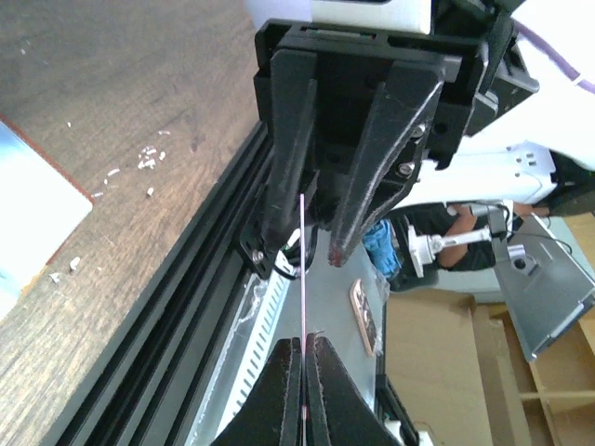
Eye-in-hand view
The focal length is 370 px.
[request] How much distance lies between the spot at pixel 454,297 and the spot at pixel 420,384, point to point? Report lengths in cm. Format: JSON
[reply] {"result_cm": 98.4}
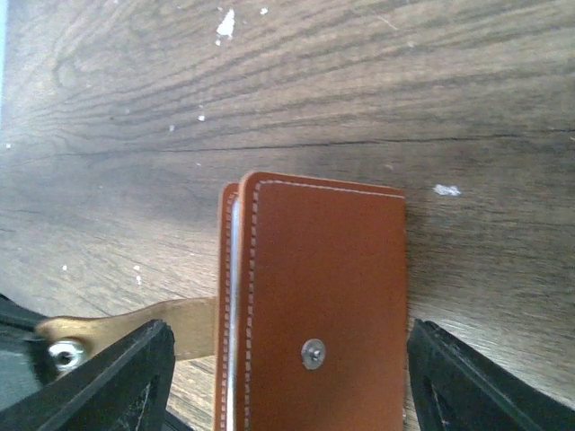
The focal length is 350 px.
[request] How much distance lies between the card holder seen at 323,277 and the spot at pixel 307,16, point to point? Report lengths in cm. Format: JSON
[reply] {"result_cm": 14.0}
